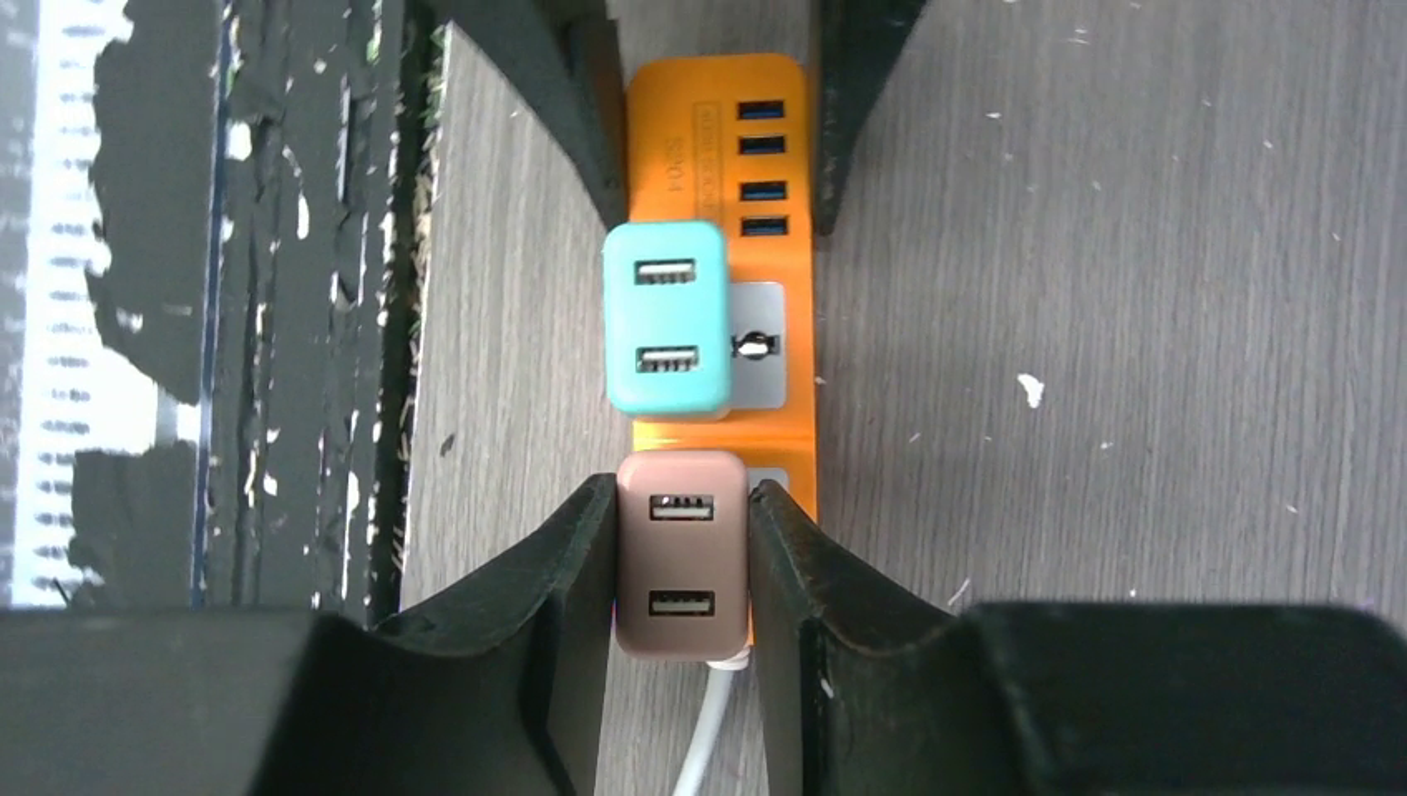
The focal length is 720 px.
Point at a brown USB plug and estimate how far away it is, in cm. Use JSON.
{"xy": [681, 556], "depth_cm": 13.4}
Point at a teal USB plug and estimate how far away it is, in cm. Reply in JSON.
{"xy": [666, 315], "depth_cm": 14.5}
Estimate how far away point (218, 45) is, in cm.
23.2
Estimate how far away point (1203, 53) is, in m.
0.208
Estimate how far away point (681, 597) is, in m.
0.134
